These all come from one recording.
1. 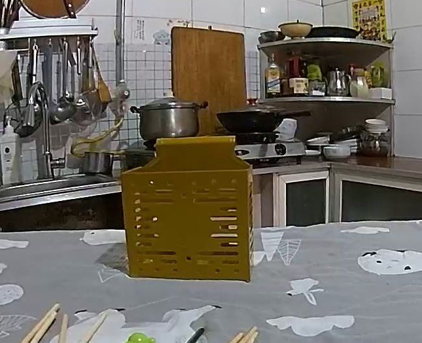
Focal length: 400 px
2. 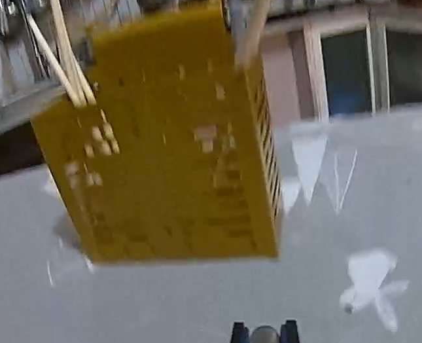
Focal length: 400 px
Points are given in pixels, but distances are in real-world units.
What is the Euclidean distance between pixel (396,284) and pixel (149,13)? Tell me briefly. The distance of pixel (396,284) from pixel (149,13) is about 1.3 m.
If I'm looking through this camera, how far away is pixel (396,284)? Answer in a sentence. From where the picture was taken, pixel (396,284) is about 0.2 m away.
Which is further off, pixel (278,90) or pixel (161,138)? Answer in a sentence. Comparing how far pixel (278,90) and pixel (161,138) are from the camera, the farther is pixel (278,90).
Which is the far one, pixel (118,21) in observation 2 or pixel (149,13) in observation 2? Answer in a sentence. Between pixel (118,21) in observation 2 and pixel (149,13) in observation 2, the object deeper in the scene is pixel (118,21) in observation 2.
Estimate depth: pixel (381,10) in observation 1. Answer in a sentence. Relative to the camera, pixel (381,10) in observation 1 sits at a depth of 2.1 m.
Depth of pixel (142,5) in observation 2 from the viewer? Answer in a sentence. Looking through the camera, pixel (142,5) in observation 2 is about 1.3 m away.
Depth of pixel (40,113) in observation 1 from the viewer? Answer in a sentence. Looking through the camera, pixel (40,113) in observation 1 is about 1.6 m away.
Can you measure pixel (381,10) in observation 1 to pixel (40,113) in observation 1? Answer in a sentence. As the crow flies, pixel (381,10) in observation 1 to pixel (40,113) in observation 1 is 1.9 m.
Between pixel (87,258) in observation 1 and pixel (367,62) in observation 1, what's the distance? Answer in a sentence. Measured point to point, pixel (87,258) in observation 1 and pixel (367,62) in observation 1 are 2.1 m apart.
